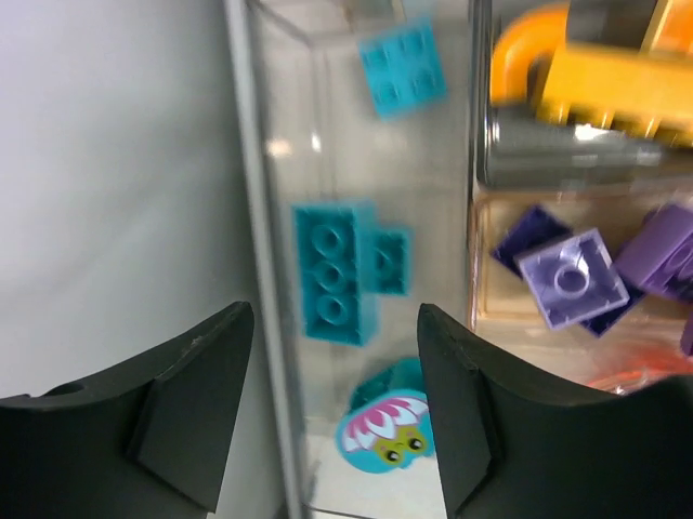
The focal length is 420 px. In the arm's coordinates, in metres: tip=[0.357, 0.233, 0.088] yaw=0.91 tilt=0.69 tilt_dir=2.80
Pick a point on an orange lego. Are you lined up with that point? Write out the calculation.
Orange lego: pixel (633, 92)
Going straight down, the gripper lands at: (362, 278)
Offset right in the image ~ 0.099 m
Offset up in the image ~ 0.075 m
Image right, in the arm's axes = (cos(yaw), sin(yaw)) = (cos(0.91), sin(0.91)) = (0.614, 0.790)
Image up, in the arm's axes = (-sin(yaw), cos(yaw)) = (-0.790, 0.614)
Move = offset right * image right + offset up * image up = 0.099 * (0.614, 0.790) + 0.075 * (-0.790, 0.614) = (0.002, 0.124) m
Target = tip + move = (0.357, 0.233) + (0.002, 0.124) = (0.359, 0.357) m
Distance to move = sqrt(0.002**2 + 0.124**2) = 0.124 m
Lined up (within 0.02 m)? 0.124 >= 0.02, so no
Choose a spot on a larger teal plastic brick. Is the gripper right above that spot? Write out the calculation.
Larger teal plastic brick: pixel (336, 238)
Going straight down, the gripper lands at: (362, 278)
Offset right in the image ~ -0.011 m
Offset up in the image ~ 0.018 m
Image right, in the arm's axes = (cos(yaw), sin(yaw)) = (cos(0.91), sin(0.91)) = (0.614, 0.790)
Image up, in the arm's axes = (-sin(yaw), cos(yaw)) = (-0.790, 0.614)
Move = offset right * image right + offset up * image up = -0.011 * (0.614, 0.790) + 0.018 * (-0.790, 0.614) = (-0.021, 0.002) m
Target = tip + move = (0.357, 0.233) + (-0.021, 0.002) = (0.336, 0.235) m
Distance to move = sqrt((-0.021)**2 + 0.002**2) = 0.021 m
Lined up (within 0.02 m)? 0.021 >= 0.02, so no
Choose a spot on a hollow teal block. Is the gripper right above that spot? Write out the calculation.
Hollow teal block: pixel (401, 60)
Going straight down, the gripper lands at: (362, 278)
Offset right in the image ~ 0.014 m
Offset up in the image ~ 0.093 m
Image right, in the arm's axes = (cos(yaw), sin(yaw)) = (cos(0.91), sin(0.91)) = (0.614, 0.790)
Image up, in the arm's axes = (-sin(yaw), cos(yaw)) = (-0.790, 0.614)
Move = offset right * image right + offset up * image up = 0.014 * (0.614, 0.790) + 0.093 * (-0.790, 0.614) = (-0.065, 0.068) m
Target = tip + move = (0.357, 0.233) + (-0.065, 0.068) = (0.292, 0.301) m
Distance to move = sqrt((-0.065)**2 + 0.068**2) = 0.094 m
Lined up (within 0.02 m)? 0.094 >= 0.02, so no
